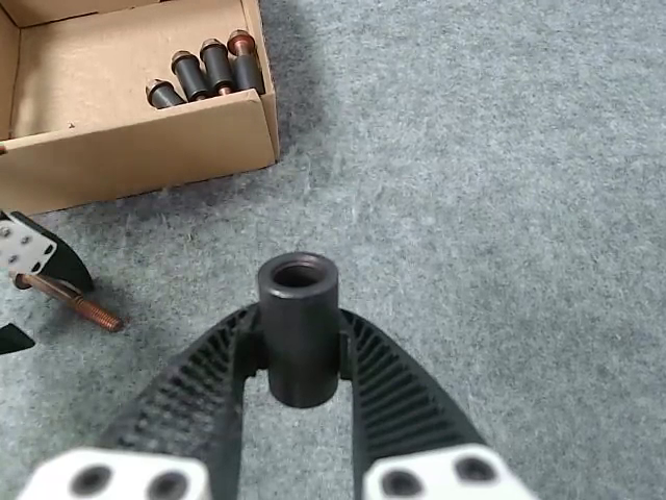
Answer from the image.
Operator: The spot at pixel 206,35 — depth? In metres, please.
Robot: Roughly 0.356 metres from the viewpoint.
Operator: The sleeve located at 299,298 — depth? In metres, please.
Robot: Roughly 0.108 metres from the viewpoint.
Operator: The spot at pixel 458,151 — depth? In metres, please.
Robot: Roughly 0.296 metres from the viewpoint.
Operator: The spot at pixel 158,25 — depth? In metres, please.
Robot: Roughly 0.365 metres from the viewpoint.
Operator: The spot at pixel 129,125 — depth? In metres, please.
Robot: Roughly 0.246 metres from the viewpoint.
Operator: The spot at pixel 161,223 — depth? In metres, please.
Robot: Roughly 0.294 metres from the viewpoint.
